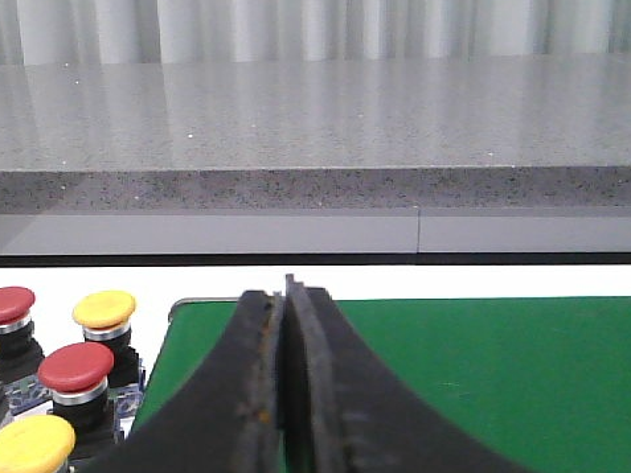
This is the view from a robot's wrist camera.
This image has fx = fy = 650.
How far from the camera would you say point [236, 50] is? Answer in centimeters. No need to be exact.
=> 108 centimeters
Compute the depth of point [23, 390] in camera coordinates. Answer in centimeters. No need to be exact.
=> 42 centimeters
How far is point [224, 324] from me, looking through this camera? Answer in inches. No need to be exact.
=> 15 inches
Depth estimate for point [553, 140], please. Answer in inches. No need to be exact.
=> 24 inches
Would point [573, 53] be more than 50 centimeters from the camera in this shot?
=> yes
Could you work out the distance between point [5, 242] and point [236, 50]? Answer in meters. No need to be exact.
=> 0.59 meters
